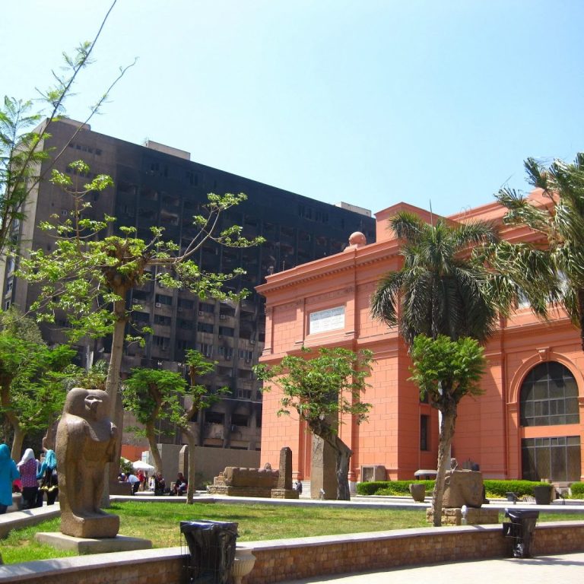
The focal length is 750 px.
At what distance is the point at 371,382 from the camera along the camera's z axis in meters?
37.6

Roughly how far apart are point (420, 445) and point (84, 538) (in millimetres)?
28527

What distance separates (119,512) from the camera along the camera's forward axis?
16141 millimetres

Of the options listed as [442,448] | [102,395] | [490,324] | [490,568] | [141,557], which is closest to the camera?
[141,557]

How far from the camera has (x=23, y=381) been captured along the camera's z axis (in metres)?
28.7

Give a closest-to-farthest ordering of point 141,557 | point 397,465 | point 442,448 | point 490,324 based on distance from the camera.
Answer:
point 141,557 → point 442,448 → point 490,324 → point 397,465

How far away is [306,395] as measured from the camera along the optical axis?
93.9 feet

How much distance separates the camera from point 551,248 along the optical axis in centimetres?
1831

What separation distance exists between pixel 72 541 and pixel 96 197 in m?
64.0

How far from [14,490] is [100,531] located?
8.75m

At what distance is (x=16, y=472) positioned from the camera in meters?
12.3

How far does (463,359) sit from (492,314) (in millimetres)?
10957

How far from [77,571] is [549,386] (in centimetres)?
2848

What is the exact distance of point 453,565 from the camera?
40.5ft

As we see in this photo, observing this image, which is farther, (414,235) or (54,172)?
(414,235)

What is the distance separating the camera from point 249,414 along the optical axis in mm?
72625

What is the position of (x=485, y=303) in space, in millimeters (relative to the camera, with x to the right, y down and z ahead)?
(6604, 402, 25500)

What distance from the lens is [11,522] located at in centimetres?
1140

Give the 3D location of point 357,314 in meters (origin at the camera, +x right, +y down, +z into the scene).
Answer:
(3.46, 1.18, 39.34)

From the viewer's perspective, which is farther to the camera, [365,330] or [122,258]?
[365,330]

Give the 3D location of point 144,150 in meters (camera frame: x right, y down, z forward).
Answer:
(-14.68, -14.00, 74.19)

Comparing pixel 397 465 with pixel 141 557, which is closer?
pixel 141 557

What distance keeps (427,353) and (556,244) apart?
496 centimetres
